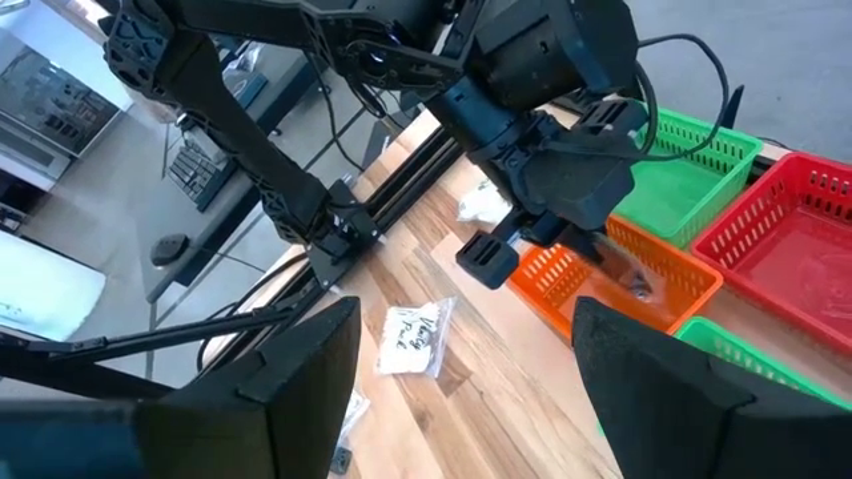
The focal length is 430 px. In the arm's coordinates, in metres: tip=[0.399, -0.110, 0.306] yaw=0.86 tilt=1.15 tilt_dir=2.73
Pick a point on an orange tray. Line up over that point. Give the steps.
Orange tray: pixel (551, 278)
Spot straight below the gripper: below the picture
Offset right in the picture ≈ -0.054 m
Offset up in the picture ≈ 0.202 m
Picture right, in the arm's axes = (cos(yaw), sin(yaw)) = (cos(0.86), sin(0.86)) = (0.652, 0.758)
Picture up, in the arm's axes = (-sin(yaw), cos(yaw)) = (-0.758, 0.652)
Move = offset right × picture right + offset up × picture up = -0.054 × (0.652, 0.758) + 0.202 × (-0.758, 0.652) = (-0.188, 0.091) m
Target = tip + move = (0.399, -0.110) + (-0.188, 0.091) = (0.211, -0.019) m
Length of the move = √((-0.188)² + 0.091²) = 0.209 m
Lined up already (within 0.02 m)? 0.209 ≥ 0.02, so no
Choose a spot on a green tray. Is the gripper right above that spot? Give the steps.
Green tray: pixel (687, 186)
Spot straight below the gripper: below the picture
Offset right in the picture ≈ 0.096 m
Offset up in the picture ≈ 0.262 m
Picture right, in the arm's axes = (cos(yaw), sin(yaw)) = (cos(0.86), sin(0.86)) = (0.652, 0.758)
Picture up, in the arm's axes = (-sin(yaw), cos(yaw)) = (-0.758, 0.652)
Move = offset right × picture right + offset up × picture up = 0.096 × (0.652, 0.758) + 0.262 × (-0.758, 0.652) = (-0.136, 0.244) m
Target = tip + move = (0.399, -0.110) + (-0.136, 0.244) = (0.263, 0.134) m
Length of the move = √((-0.136)² + 0.244²) = 0.279 m
Lined up (within 0.02 m)? 0.279 ≥ 0.02, so no
